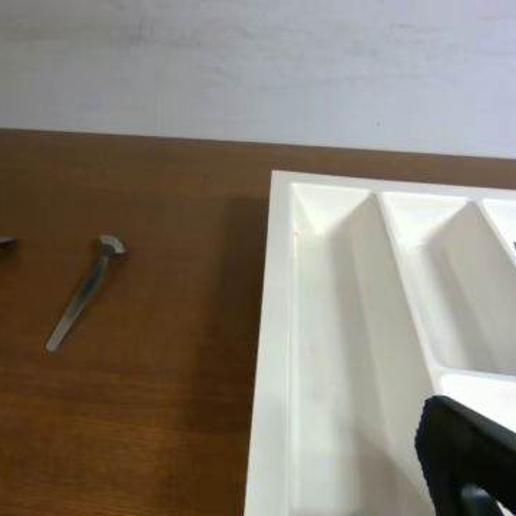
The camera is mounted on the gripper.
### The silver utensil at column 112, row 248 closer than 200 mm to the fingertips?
no

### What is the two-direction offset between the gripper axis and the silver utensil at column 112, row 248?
80 mm to the left, 100 mm down

